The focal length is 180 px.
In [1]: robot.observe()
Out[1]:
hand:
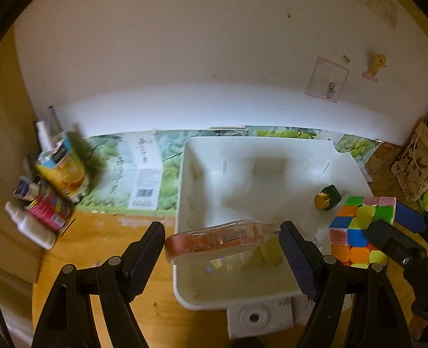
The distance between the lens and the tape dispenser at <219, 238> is 4.2 inches.
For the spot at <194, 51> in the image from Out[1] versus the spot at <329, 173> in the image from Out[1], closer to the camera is the spot at <194, 51> in the image from Out[1].
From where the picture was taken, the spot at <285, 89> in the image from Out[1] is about 9.5 inches away.
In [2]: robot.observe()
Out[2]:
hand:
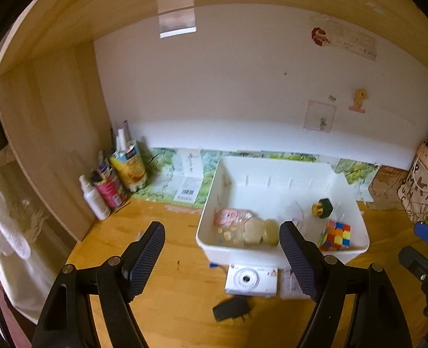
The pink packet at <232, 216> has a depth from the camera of 14.5 inches.
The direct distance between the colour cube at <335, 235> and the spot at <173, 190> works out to 16.3 inches.
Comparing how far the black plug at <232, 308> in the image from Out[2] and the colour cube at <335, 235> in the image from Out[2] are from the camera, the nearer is the black plug.
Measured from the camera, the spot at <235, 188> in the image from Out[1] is 13.0 inches away.
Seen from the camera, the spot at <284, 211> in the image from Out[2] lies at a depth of 15.8 inches.
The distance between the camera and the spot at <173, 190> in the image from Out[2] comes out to 19.2 inches.
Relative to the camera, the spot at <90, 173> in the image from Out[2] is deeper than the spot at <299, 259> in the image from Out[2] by 12.3 inches.
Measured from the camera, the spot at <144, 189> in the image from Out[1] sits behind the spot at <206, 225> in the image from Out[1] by 1.8 inches.
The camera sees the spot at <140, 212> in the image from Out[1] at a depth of 11.7 inches.
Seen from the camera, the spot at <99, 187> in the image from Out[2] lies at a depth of 15.2 inches.
